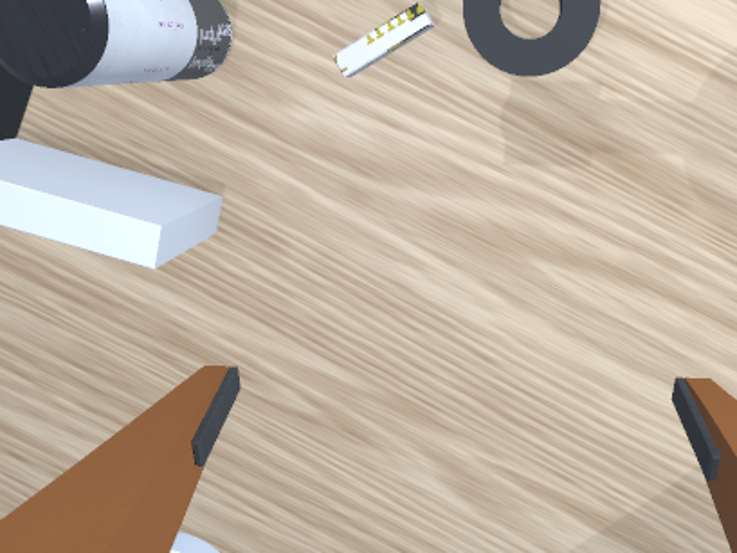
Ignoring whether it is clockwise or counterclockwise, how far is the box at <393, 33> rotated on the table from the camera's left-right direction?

~32°.

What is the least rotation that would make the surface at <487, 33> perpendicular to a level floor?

~90°.

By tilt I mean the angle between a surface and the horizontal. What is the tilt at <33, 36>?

~0°.

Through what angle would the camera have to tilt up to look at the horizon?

~69°.

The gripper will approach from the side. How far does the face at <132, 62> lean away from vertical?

~0°.

